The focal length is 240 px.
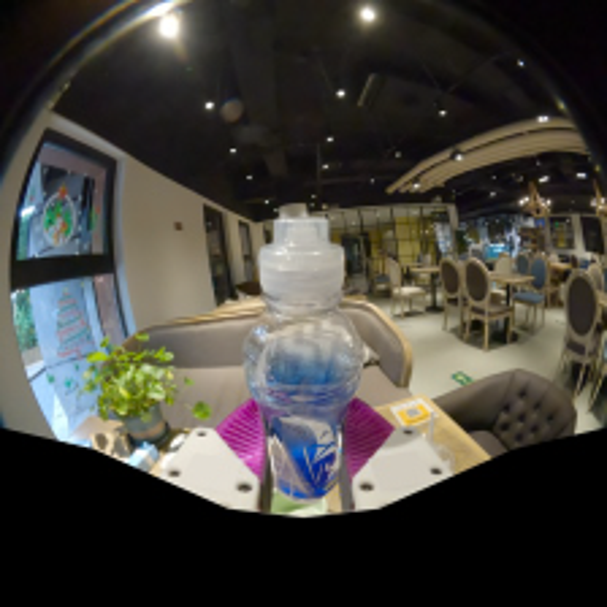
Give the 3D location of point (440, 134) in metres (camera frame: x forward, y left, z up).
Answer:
(2.613, -2.232, 2.771)

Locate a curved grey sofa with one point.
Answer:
[407,340]

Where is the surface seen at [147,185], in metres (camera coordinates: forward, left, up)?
(1.796, 1.617, 1.198)

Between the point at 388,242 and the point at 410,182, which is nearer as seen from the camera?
the point at 410,182

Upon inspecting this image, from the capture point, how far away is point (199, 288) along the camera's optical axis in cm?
303.0

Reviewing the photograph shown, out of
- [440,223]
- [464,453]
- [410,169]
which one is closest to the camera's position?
[464,453]

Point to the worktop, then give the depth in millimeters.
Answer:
[459,445], 351 millimeters

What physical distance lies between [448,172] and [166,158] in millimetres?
4961

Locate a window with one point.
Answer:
[60, 245]

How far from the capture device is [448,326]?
2984mm

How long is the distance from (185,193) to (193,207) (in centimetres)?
29.8

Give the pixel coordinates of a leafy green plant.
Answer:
(131,380)

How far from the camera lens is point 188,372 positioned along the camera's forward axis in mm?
1390

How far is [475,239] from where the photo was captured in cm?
558.1

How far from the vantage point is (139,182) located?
164.3cm

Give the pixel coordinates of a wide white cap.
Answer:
(302, 261)

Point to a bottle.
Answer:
(302, 367)

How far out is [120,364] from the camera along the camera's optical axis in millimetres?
452

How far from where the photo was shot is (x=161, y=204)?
6.881 feet

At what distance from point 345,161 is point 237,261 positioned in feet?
10.071

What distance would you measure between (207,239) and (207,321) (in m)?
2.481

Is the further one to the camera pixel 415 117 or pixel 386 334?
pixel 415 117

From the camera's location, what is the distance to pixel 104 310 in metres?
1.314
